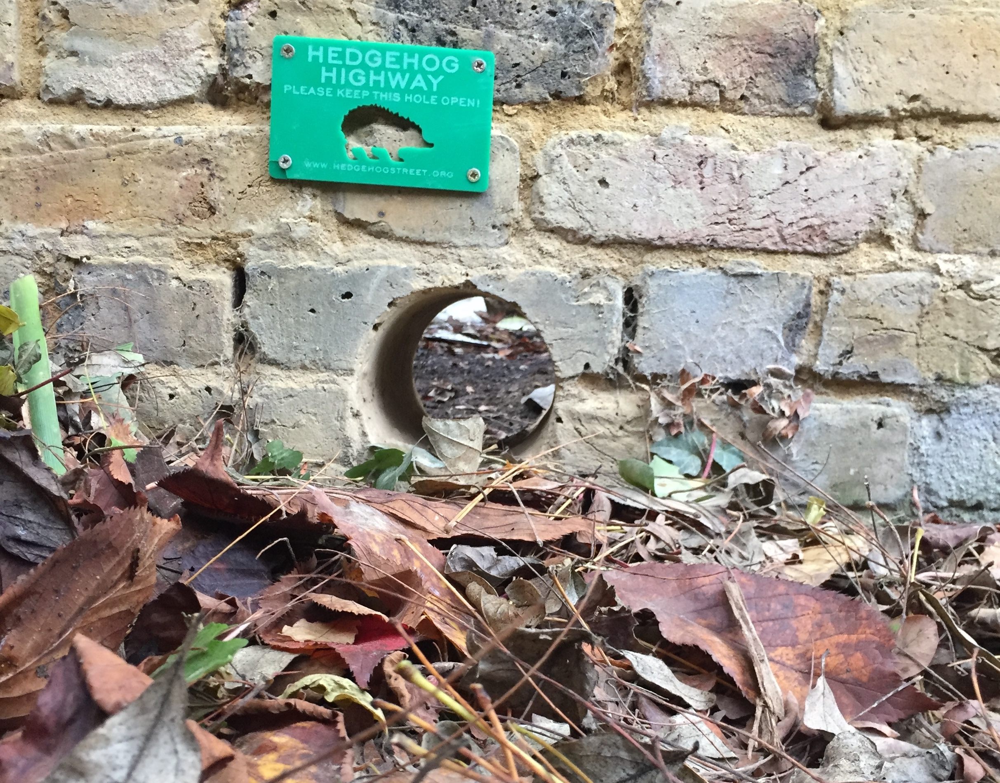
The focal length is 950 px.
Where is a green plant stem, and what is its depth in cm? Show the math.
Location: (38, 373)
Edge pixels: (20, 277), (58, 475)
Span in the image = sqrt((58 - 20)^2 + (475 - 277)^2) = 202 px
True span ≈ 10.1 cm
Distance = focal length * true span / span in the image = 950 * 10.1 / 202 = 47.5 cm
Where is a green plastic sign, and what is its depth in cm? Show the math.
Location: (380, 113)
Edge pixels: (272, 103), (490, 125)
Span in the image = sqrt((490 - 272)^2 + (125 - 103)^2) = 219 px
True span ≈ 13.0 cm
Distance = focal length * true span / span in the image = 950 * 13.0 / 219 = 56.4 cm
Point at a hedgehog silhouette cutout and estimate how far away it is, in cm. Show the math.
Location: (380, 134)
Edge pixels: (340, 127), (433, 145)
Span in the image = sqrt((433 - 340)^2 + (145 - 127)^2) = 95 px
True span ≈ 5.7 cm
Distance = focal length * true span / span in the image = 950 * 5.7 / 95 = 57.0 cm
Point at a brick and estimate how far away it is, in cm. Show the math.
Location: (715, 192)
Edge pixels: (535, 186), (895, 198)
Span in the image = sqrt((895 - 535)^2 + (198 - 186)^2) = 360 px
True span ≈ 21.6 cm
Distance = focal length * true span / span in the image = 950 * 21.6 / 360 = 57.0 cm
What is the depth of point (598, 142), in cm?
57.1
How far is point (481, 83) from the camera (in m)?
0.56
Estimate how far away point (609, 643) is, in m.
0.41
